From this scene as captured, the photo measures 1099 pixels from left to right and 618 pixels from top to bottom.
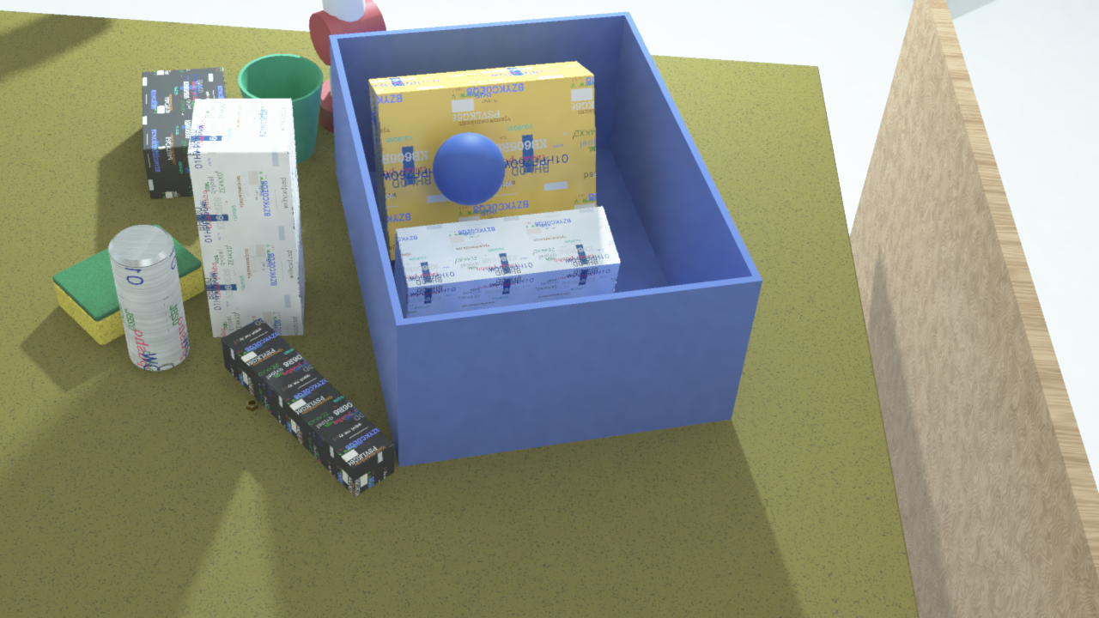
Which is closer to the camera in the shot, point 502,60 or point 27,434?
point 27,434

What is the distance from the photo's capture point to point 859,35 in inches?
120.93

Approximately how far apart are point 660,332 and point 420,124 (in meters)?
0.318

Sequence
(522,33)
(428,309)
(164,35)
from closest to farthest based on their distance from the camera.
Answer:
(428,309) → (522,33) → (164,35)

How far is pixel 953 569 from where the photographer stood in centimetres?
138.6

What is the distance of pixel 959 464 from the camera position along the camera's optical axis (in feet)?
4.554

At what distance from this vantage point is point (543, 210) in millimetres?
1405

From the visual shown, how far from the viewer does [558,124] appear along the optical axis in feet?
4.518

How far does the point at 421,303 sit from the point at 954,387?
52.7cm

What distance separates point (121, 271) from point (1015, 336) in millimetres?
762

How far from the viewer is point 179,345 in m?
1.292

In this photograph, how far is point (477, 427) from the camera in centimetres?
123.0

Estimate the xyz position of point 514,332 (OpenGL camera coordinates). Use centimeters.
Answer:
(-2.8, -1.9, -115.9)

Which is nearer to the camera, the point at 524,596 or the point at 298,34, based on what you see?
the point at 524,596

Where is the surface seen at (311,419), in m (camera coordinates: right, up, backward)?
(-0.200, -0.093, -1.222)

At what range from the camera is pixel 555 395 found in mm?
1224

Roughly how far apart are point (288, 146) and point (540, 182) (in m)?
0.282
